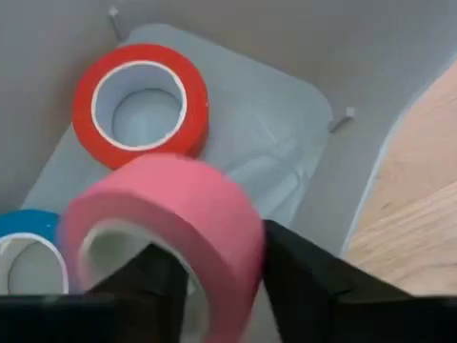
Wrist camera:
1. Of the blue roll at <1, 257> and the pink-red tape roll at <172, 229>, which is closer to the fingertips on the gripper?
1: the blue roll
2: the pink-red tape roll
2
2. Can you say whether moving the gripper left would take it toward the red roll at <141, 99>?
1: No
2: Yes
2
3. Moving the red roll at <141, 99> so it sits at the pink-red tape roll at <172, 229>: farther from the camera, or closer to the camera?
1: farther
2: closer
2
